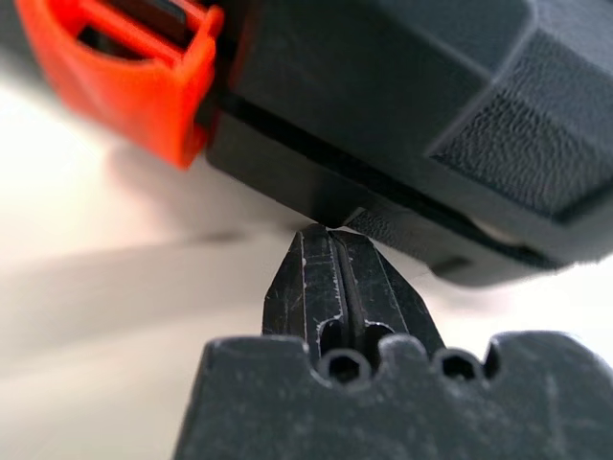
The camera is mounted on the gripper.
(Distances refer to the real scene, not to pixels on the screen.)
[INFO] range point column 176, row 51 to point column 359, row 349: 5.6 centimeters.
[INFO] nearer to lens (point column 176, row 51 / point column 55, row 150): Point column 176, row 51.
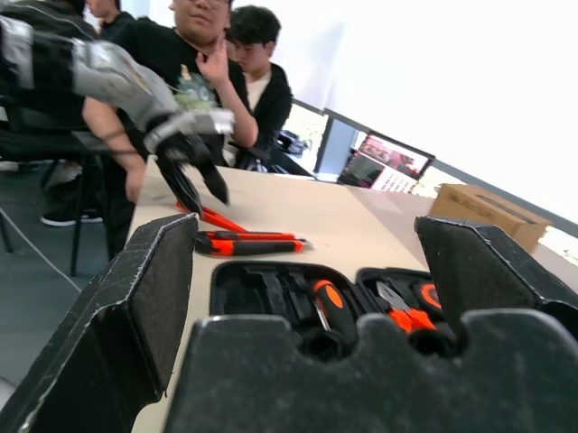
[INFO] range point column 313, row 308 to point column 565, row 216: 71.9 centimeters.
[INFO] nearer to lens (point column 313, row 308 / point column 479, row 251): Point column 479, row 251.
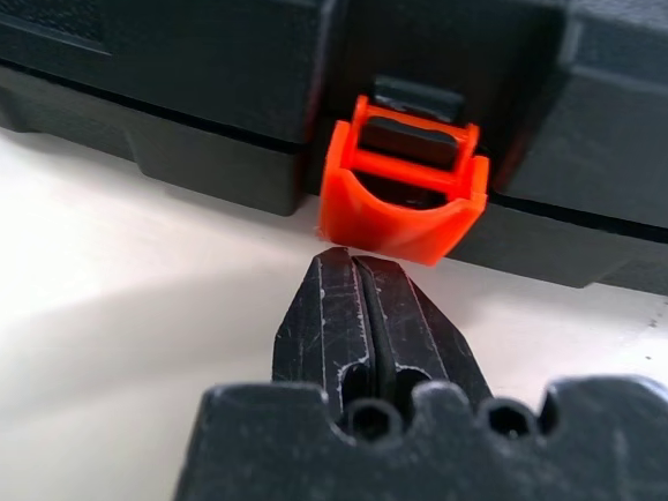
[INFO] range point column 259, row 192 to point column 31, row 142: 6.2 centimeters.
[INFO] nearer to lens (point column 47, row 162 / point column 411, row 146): Point column 411, row 146.
